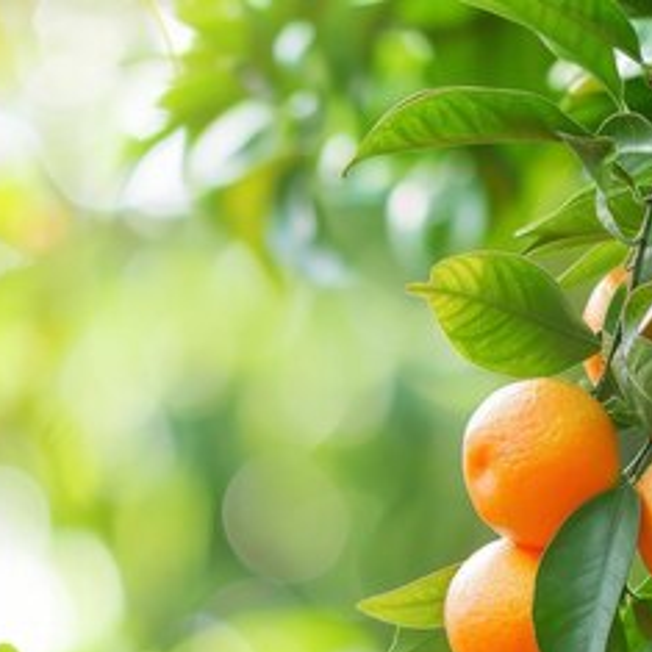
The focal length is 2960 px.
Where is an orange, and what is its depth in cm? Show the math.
Position in the image: (536, 456)
Opposite edges: (489, 522), (584, 392)
Size in the image = √((584 - 489)² + (522 - 392)²) = 161 px
True size ≈ 6.7 cm
Depth = focal length × true size / size in the image = 2960 × 6.7 / 161 = 123.2 cm
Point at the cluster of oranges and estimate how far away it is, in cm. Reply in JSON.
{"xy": [572, 470], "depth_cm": 121.4}
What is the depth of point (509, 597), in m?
1.242
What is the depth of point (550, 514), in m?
1.233
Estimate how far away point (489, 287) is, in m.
1.256
